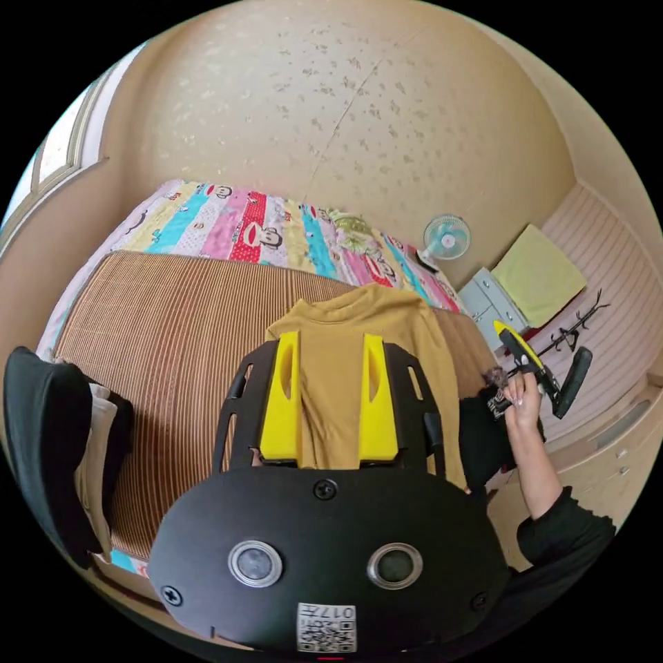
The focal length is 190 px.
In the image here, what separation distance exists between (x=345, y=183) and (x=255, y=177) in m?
0.708

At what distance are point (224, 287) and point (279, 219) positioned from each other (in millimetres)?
717

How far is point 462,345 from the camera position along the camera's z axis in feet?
3.716

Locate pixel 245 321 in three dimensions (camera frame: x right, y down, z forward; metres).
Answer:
(-0.282, -0.057, 0.576)

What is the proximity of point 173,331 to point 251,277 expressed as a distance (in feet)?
1.149

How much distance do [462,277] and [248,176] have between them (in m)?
2.845

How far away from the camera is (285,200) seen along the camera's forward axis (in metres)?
1.249

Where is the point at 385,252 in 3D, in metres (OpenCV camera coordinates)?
(0.408, -0.699, 1.443)

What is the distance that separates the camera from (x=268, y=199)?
1.165 m

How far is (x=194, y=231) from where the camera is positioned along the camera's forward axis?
696mm

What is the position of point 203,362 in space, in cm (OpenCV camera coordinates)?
(-35.2, 6.1, 45.0)

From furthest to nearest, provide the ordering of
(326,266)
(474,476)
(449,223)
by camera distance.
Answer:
1. (449,223)
2. (326,266)
3. (474,476)

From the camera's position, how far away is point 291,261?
0.854 meters

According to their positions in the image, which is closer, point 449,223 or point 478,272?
point 449,223

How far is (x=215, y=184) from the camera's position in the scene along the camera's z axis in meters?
1.031

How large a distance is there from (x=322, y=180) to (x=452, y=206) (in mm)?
1336

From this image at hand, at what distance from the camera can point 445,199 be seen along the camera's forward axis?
143.9 centimetres

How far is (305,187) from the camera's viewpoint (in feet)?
4.116

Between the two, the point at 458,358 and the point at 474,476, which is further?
the point at 458,358

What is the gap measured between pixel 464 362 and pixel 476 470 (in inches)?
26.43

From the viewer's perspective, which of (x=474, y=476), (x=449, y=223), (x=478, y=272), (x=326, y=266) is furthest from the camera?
(x=478, y=272)

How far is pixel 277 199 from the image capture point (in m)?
1.211

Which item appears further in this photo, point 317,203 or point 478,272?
point 478,272
